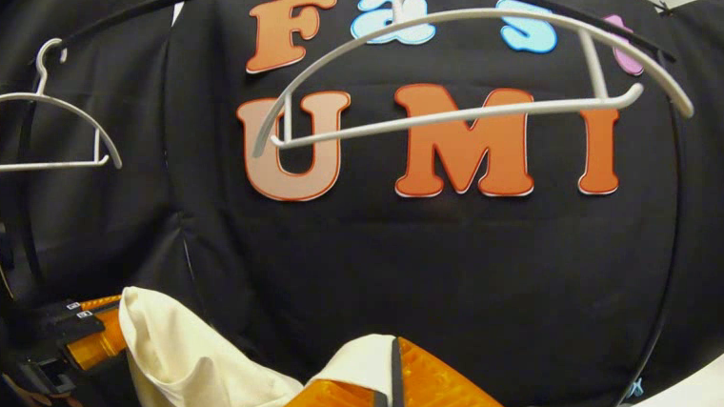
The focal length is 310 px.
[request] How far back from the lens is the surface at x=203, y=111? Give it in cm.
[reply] 78.1
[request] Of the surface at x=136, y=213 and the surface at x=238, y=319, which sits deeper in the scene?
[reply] surface at x=238, y=319
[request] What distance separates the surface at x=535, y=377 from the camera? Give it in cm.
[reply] 77.9
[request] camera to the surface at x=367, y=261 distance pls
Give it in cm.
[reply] 82.4
